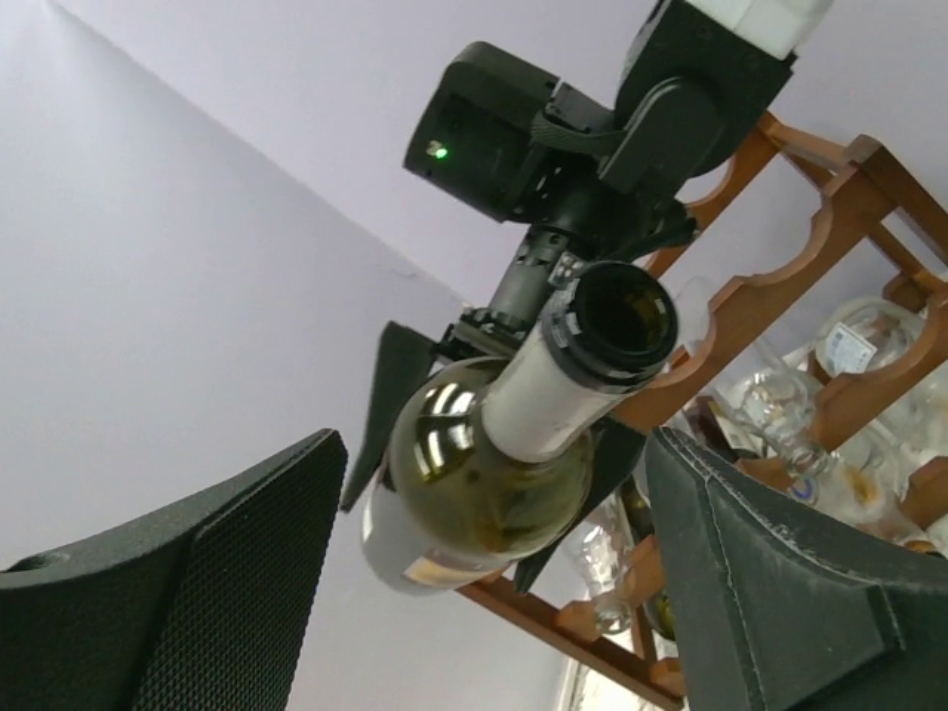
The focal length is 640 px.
When the bottle at [480, 488] is moved over to the rack at [870, 188], does it end up farther from the camera or closer to it?

farther

Suppose the gripper slides to the right. Is it moving away from the rack at [870, 188]? Yes or no?

no

Left or right: which way does the bottle at [480, 488] travel to reach the rack at [870, 188] in this shot?

right

The rack at [870, 188] doesn't move. Which direction in the frame, up or down, does the bottle at [480, 488] have to travel to reach it?

up

